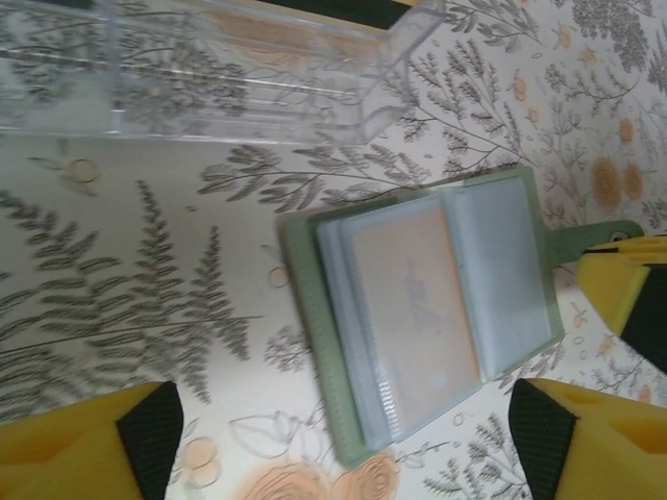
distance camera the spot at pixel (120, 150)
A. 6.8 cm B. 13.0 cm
B. 13.0 cm
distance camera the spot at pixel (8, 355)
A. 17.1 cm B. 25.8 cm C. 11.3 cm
C. 11.3 cm
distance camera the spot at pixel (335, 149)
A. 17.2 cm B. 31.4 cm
A. 17.2 cm
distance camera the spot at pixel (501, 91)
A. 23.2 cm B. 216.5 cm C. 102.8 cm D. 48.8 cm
A. 23.2 cm
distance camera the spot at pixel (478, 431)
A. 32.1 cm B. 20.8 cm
B. 20.8 cm
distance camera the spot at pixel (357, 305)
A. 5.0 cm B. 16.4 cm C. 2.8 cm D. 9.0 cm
B. 16.4 cm
